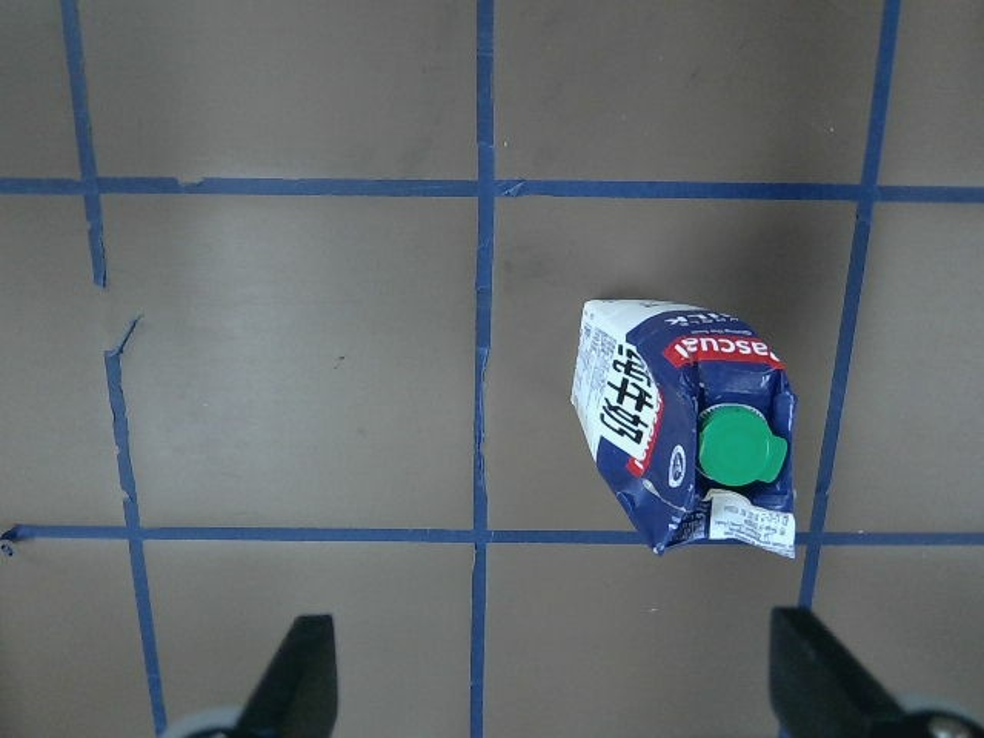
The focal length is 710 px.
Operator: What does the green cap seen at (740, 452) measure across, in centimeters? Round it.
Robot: ~3 cm
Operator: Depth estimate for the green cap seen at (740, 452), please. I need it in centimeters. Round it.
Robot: ~29 cm
